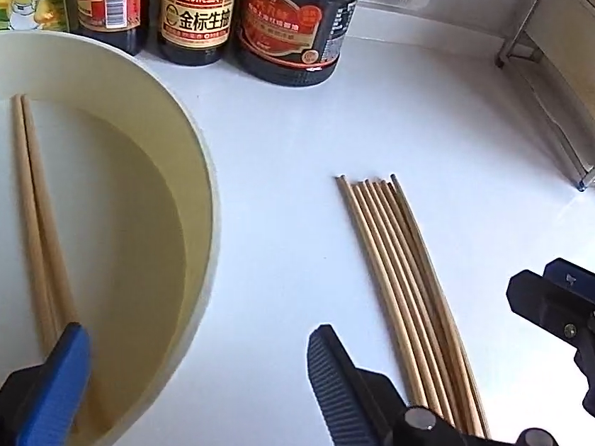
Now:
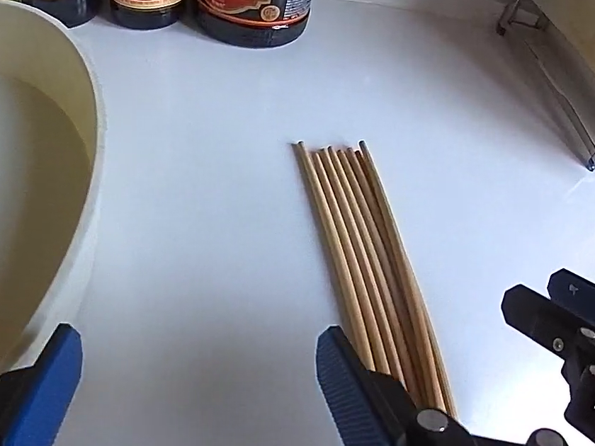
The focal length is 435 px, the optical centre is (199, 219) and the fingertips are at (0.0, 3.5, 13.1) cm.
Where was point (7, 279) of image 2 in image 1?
[113, 313]
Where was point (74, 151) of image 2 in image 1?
[156, 186]
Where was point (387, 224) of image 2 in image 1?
[419, 249]
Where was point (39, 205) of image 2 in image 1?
[129, 236]
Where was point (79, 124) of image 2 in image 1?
[162, 160]
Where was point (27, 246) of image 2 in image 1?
[124, 275]
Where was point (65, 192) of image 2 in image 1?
[157, 227]
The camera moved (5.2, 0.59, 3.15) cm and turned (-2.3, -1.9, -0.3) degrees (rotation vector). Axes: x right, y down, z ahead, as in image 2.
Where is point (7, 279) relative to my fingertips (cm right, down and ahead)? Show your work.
Same point in image 1: (113, 313)
Lens distortion: too large to triangulate
Depth ≈ 19.6 cm
Right of the camera ≈ -9.4 cm
Down from the camera ≈ 2.9 cm
From the fingertips = (right, down, depth) − fingertips = (-9.4, 2.9, 19.6) − (0.0, 3.5, 13.1) = (-9.4, -0.6, 6.5) cm
Is that point where the fingertips would close? no
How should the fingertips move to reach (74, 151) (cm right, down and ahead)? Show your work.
Same point in image 1: (156, 186)
Lens distortion: small
With the camera's turn undone = (156, 186) rotated by (2.3, 1.9, 0.3) degrees = (171, 168)
Parallax in x = 171 − 74 = 97 px
Pixels from centre = 171 − 199 = -28 px
Depth = (focal length × move right − pixels from centre × move ahead) / parallax = (435 × 5.2 − (-28) × 3.15) / 97 = (2262 − (-88.2)) / 97 = 2350.2 / 97 = 24.2 cm
Right of the camera ≈ -7.2 cm
Down from the camera ≈ -4.0 cm
From the fingertips = (right, down, depth) − fingertips = (-7.2, -4.0, 24.2) − (0.0, 3.5, 13.1) = (-7.2, -7.5, 11.1) cm
Is that point where the fingertips would close? no
